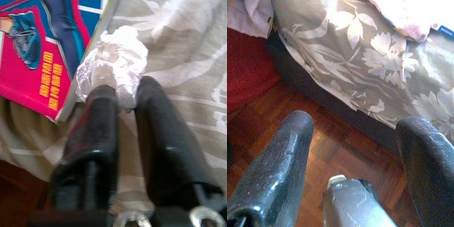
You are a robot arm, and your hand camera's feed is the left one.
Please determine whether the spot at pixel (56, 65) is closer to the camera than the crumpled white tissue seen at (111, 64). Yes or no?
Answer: no
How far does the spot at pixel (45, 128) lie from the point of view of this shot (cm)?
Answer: 15.1 centimetres
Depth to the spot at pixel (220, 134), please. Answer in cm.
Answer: 10.5 centimetres
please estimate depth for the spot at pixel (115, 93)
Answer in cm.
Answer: 9.5 centimetres
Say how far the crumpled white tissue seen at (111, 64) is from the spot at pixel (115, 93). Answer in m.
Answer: 0.021 metres
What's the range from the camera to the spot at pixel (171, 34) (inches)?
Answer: 4.2 inches
